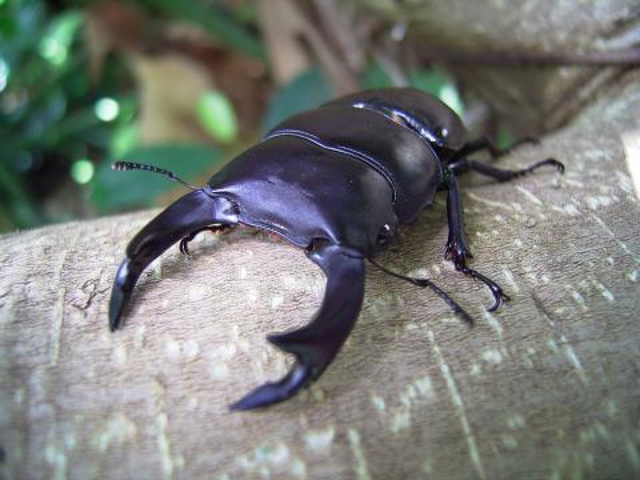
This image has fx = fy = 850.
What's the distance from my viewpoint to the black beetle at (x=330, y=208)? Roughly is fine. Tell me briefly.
Its depth is about 0.11 m.
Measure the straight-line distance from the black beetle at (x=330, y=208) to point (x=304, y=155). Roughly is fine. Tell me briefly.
Around 0.01 m, point to point.
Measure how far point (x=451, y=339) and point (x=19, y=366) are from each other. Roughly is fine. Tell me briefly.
roughly 0.05 m
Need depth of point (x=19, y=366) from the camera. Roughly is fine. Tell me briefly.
About 0.10 m from the camera.
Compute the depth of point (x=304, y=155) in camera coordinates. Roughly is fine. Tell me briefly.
Roughly 0.12 m from the viewpoint.
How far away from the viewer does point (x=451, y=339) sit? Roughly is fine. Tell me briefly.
It's about 0.10 m away.
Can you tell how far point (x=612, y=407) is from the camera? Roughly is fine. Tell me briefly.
I'd estimate 0.09 m.
